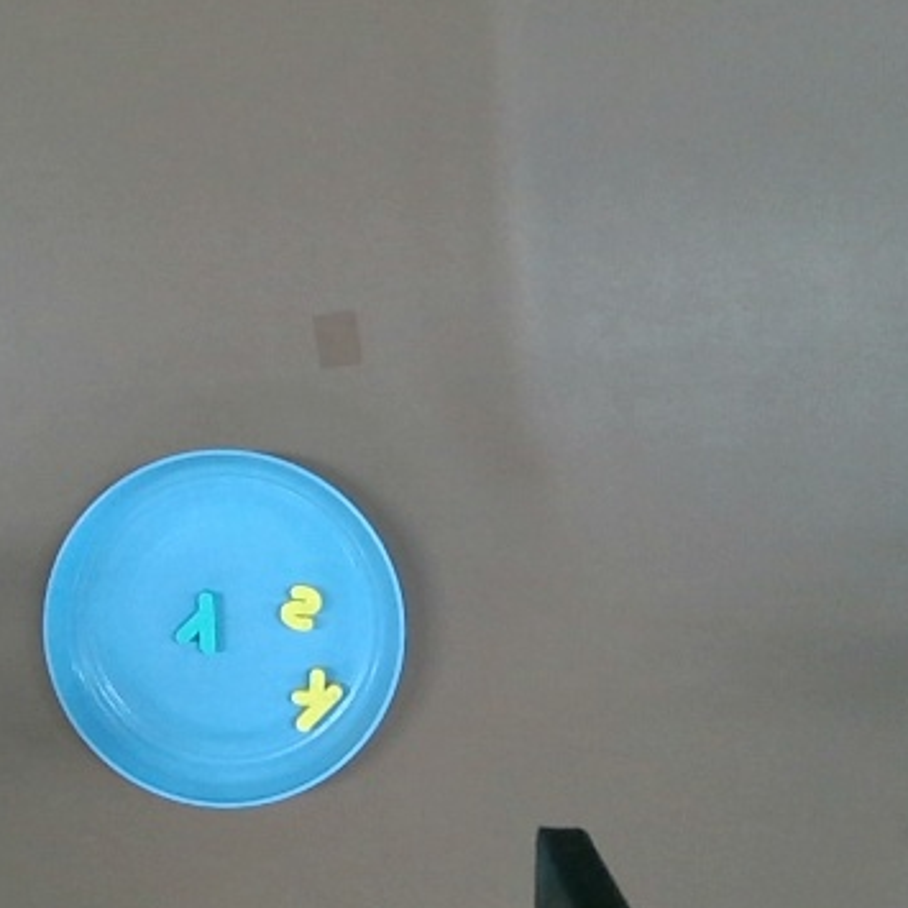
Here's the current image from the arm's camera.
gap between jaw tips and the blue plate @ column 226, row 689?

40.3 cm

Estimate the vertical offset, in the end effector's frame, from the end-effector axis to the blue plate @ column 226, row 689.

down 9.2 cm

